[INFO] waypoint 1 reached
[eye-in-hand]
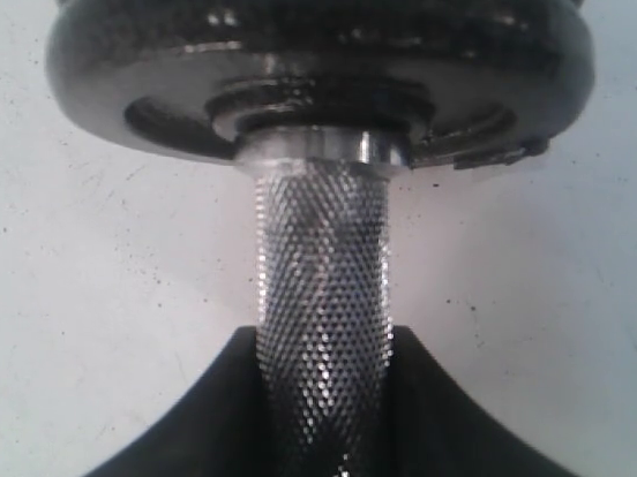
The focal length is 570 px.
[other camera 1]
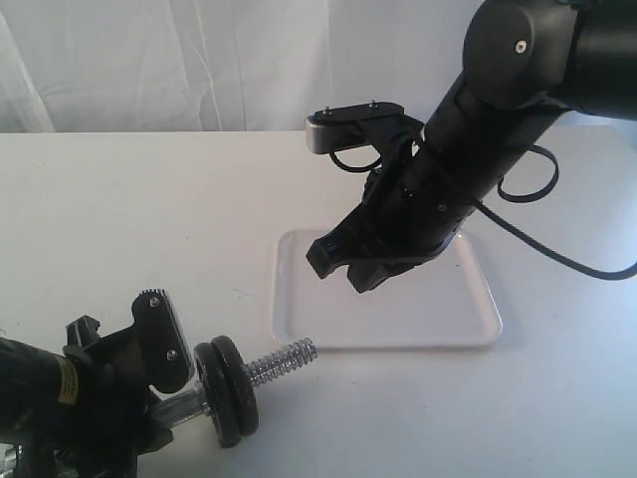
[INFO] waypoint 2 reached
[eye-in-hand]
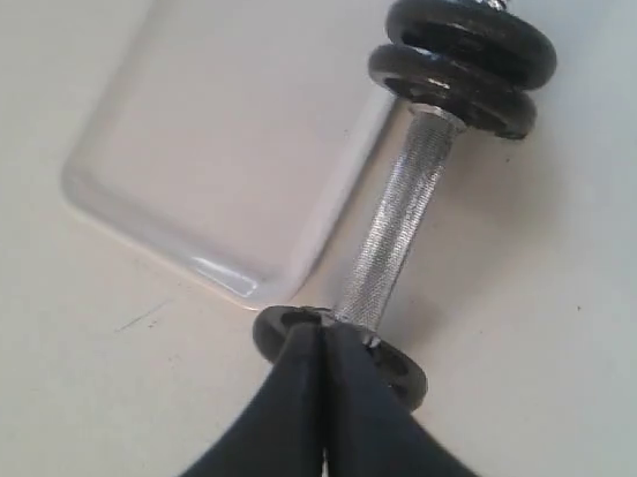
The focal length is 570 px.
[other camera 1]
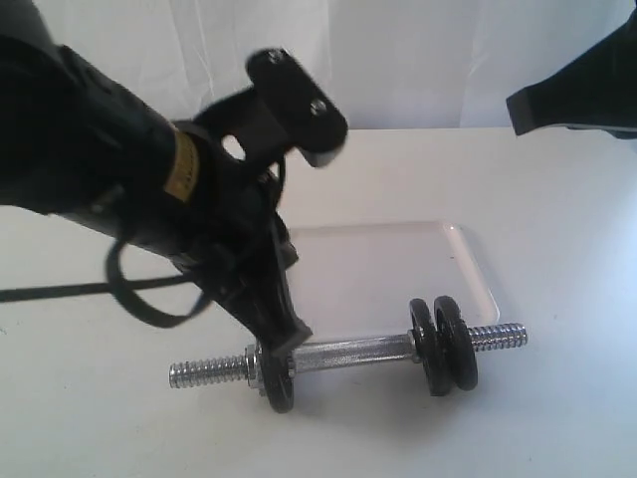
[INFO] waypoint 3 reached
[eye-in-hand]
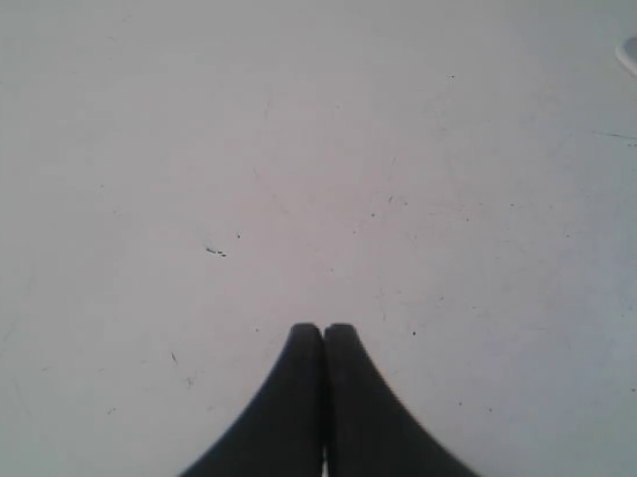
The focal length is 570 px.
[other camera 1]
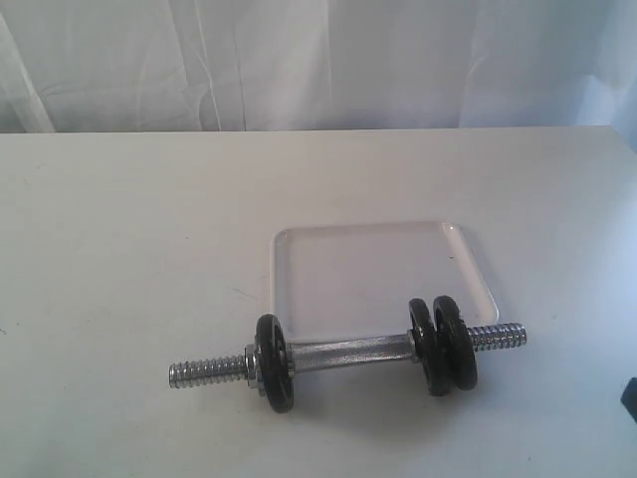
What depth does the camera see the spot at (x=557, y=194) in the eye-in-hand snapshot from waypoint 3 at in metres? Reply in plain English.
The camera is 0.325 m from the spot at (x=557, y=194) in the eye-in-hand snapshot from waypoint 3.
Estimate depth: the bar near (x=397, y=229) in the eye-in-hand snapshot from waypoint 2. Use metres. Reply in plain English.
About 0.297 m.
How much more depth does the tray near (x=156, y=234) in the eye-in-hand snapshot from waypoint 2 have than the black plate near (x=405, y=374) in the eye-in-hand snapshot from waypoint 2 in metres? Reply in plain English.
About 0.099 m.
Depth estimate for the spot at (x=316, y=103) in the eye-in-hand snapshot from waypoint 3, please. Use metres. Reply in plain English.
Looks like 0.422 m.
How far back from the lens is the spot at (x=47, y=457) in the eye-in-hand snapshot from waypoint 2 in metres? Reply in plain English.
Maybe 0.364 m.
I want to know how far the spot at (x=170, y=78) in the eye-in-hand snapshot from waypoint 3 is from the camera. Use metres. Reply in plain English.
Approximately 0.471 m.
